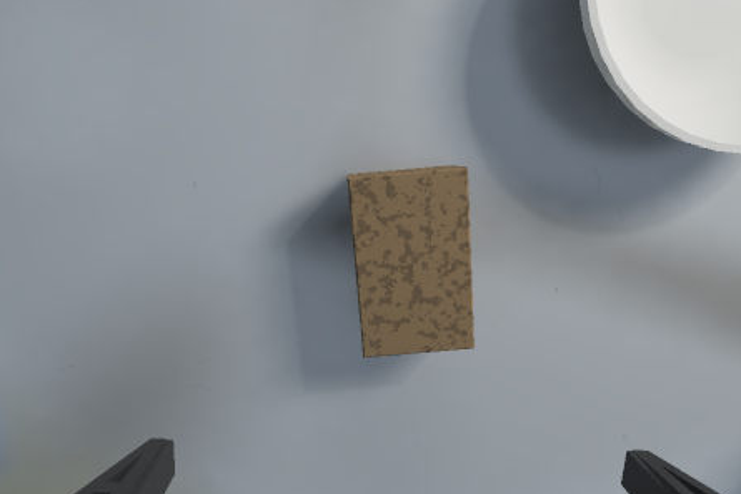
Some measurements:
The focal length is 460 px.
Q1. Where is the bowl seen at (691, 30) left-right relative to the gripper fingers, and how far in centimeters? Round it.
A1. 13 cm right.

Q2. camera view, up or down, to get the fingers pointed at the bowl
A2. Up.

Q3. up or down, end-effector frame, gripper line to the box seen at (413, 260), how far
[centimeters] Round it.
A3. 2 cm up.

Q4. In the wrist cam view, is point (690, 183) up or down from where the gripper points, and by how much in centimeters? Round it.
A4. 5 cm up.

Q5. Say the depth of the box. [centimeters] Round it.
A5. 18 cm.

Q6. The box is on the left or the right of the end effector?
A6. Right.

